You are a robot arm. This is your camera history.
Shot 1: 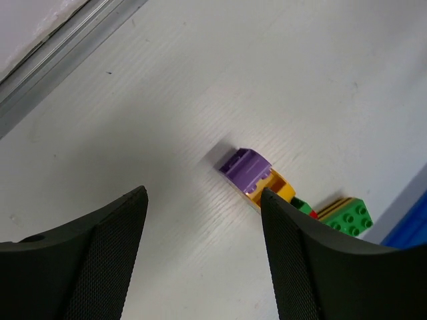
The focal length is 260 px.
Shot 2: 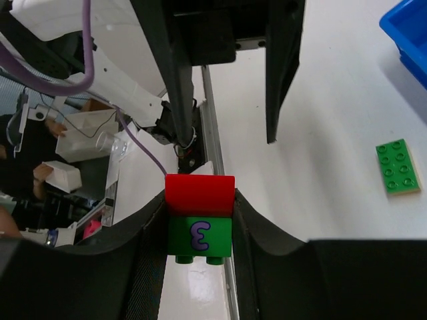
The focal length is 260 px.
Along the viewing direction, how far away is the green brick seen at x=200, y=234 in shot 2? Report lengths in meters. 0.126 m.
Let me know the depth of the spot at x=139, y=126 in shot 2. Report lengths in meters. 0.594 m.
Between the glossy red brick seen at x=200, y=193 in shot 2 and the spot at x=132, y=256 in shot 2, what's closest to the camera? The spot at x=132, y=256 in shot 2.
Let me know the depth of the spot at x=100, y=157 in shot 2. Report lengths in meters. 1.102 m.
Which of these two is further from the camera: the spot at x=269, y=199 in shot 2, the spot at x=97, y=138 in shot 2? The spot at x=97, y=138 in shot 2.
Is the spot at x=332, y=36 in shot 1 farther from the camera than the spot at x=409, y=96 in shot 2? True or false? False.
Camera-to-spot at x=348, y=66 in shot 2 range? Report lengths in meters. 0.441 m.
